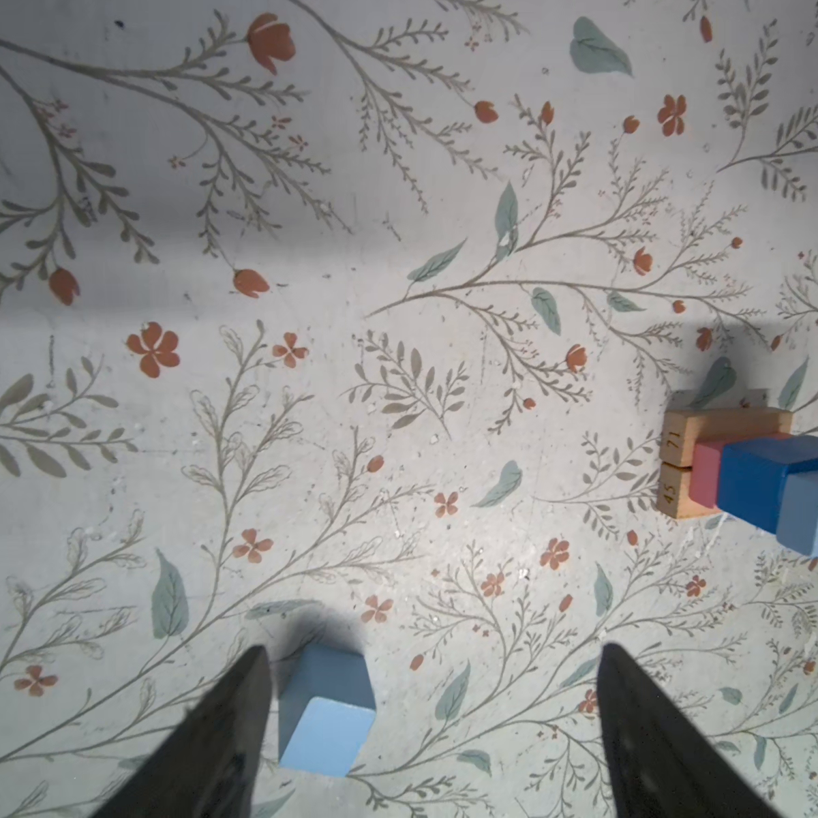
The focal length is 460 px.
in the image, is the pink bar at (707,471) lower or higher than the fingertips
The pink bar at (707,471) is higher in the image.
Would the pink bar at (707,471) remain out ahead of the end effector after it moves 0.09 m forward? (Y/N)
Y
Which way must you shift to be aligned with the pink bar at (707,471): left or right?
I'm going with right.
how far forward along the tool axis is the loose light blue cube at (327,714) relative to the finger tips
About 5.0 cm, forward only.
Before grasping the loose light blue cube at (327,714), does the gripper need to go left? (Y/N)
Y
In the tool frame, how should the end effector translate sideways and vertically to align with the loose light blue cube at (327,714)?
Go 4.0 cm to the left and 9.3 cm down.
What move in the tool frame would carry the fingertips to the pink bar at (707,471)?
The fingertips will meet the pink bar at (707,471) after a gripper-frame move of 13.7 cm to the right, 3.9 cm down and 12.6 cm forward.
